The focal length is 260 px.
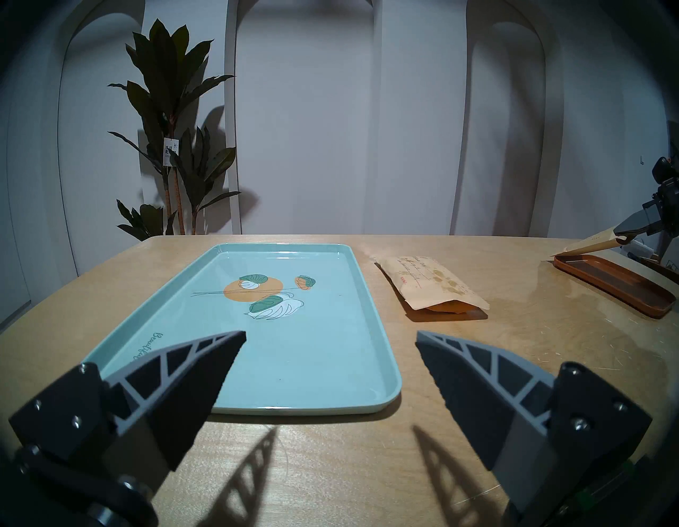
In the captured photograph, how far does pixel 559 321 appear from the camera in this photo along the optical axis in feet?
0.86

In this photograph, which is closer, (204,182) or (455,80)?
(204,182)

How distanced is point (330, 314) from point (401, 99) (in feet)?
4.74

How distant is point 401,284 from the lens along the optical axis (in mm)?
304

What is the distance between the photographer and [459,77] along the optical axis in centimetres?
128.6

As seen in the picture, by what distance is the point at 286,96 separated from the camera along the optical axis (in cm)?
139.8

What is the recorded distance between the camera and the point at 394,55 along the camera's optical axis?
4.015ft

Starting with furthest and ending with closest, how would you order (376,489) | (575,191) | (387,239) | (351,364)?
(575,191) → (387,239) → (351,364) → (376,489)

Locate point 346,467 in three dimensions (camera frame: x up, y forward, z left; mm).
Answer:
(-111, 127, -6)

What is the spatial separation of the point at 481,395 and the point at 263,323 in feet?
0.69

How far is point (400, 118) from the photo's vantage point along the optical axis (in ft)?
4.41

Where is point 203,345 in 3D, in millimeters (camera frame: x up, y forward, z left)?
(-29, 87, 46)

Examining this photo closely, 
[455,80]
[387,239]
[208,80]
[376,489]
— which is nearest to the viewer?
[376,489]

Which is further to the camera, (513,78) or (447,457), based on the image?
(513,78)

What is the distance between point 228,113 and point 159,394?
1.56 metres

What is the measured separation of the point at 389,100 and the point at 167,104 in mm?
1087

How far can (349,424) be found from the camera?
6.02 inches

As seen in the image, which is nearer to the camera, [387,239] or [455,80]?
[387,239]

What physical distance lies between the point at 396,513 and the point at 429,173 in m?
1.59

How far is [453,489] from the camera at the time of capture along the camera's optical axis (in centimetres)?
11.1

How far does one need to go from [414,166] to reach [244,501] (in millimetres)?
1573

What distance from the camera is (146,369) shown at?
0.07m

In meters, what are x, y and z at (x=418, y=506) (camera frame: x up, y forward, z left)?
(-0.120, 0.105, -0.041)
